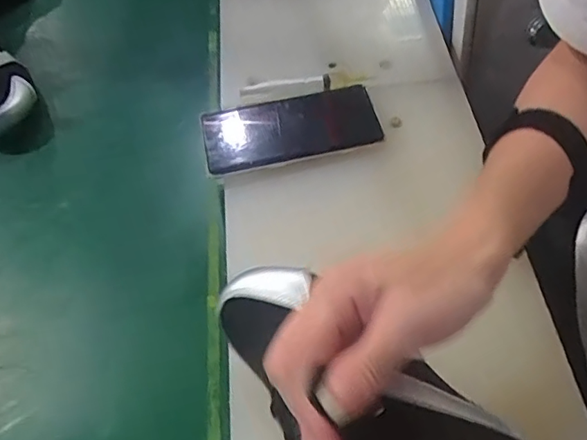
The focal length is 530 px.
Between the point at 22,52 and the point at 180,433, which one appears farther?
the point at 22,52

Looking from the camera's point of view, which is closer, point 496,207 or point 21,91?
point 496,207

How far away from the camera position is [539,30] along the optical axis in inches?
20.14

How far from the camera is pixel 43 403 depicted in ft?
1.419

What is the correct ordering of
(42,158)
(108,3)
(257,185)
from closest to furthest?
(257,185) → (42,158) → (108,3)

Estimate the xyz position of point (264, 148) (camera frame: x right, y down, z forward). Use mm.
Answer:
(-26, -64, 477)

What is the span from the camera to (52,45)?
0.692 m

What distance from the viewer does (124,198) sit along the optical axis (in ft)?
1.795

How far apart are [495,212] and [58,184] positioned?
425 mm

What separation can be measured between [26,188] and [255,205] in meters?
0.249

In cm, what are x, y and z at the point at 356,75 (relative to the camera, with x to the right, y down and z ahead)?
(6.2, -14.2, 51.7)

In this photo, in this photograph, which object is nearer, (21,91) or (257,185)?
(257,185)

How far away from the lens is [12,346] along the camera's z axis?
46.4 centimetres

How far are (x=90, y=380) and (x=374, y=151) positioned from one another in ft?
0.997

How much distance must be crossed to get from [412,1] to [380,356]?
19.15 inches

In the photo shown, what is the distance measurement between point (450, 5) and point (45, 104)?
47.5 centimetres

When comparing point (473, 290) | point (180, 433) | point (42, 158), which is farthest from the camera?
point (42, 158)

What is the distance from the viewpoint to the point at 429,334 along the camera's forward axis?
24.4cm

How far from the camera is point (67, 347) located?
0.459 m

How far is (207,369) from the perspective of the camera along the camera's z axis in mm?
437

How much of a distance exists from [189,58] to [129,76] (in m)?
0.442

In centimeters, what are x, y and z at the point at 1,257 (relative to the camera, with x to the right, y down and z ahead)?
(-27.0, 3.5, 50.5)

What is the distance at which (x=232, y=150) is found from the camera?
47.6cm
